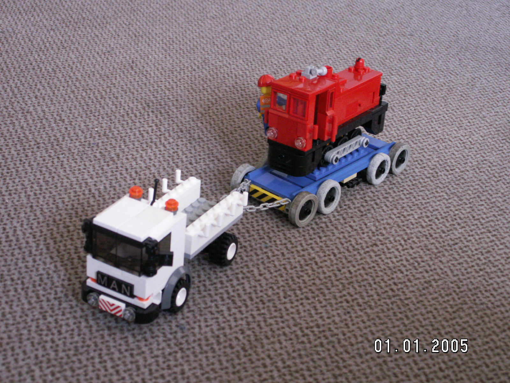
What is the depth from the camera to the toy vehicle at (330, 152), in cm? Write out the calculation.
Opposite edges: (238, 168), (404, 168)
Real size across the line of sight ≈ 12.0 cm
Apparent size = 404 - 238 = 166 px
Focal length ≈ 910 px
Depth = focal length · real size / apparent size = 910 · 12.0 / 166 = 65.8 cm
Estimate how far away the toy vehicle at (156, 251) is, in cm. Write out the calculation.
Opposite edges: (83, 245), (238, 245)
Real size across the line of sight ≈ 9.2 cm
Apparent size = 238 - 83 = 155 px
Depth = focal length · real size / apparent size = 910 · 9.2 / 155 = 54.0 cm
